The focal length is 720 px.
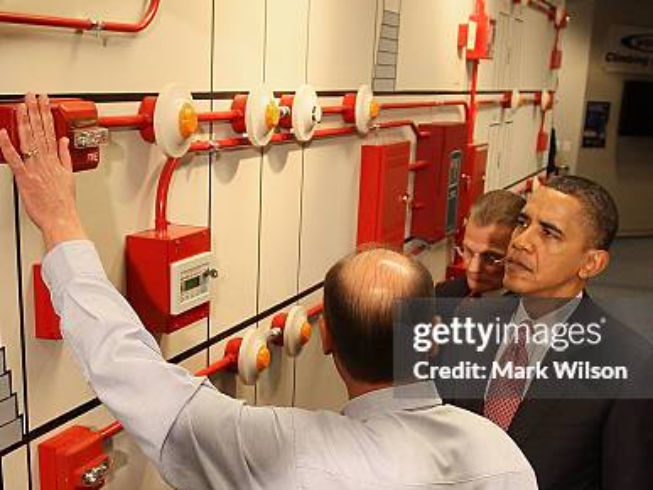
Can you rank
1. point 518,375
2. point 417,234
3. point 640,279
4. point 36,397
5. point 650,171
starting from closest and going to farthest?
point 36,397 < point 518,375 < point 417,234 < point 640,279 < point 650,171

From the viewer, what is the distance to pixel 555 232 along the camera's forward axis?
176 centimetres

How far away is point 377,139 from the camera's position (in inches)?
106

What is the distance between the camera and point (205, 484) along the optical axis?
109cm

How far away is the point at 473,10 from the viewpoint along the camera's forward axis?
3577 mm

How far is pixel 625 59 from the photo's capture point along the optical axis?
30.1 feet

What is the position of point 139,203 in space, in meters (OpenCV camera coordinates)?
(-0.39, -0.09, 1.50)

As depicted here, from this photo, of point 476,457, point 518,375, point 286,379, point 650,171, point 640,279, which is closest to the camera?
point 476,457

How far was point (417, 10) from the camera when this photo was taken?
9.52ft

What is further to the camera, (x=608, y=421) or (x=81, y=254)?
(x=608, y=421)

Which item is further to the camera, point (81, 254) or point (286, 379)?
point (286, 379)

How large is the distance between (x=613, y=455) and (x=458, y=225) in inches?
85.7

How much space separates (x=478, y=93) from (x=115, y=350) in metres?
3.17

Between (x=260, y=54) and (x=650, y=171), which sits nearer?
(x=260, y=54)

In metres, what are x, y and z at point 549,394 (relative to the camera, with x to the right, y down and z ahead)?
(0.46, 0.31, 1.53)

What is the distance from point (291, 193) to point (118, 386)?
3.72ft

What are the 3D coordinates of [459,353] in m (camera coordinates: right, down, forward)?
(0.35, 0.28, 1.90)

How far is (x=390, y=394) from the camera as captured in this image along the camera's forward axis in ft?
3.62

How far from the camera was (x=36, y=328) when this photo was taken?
1278 millimetres

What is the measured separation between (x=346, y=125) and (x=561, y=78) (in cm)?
740

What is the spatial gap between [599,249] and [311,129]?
831mm

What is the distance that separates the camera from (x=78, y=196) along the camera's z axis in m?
1.34

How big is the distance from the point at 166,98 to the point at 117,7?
20 centimetres
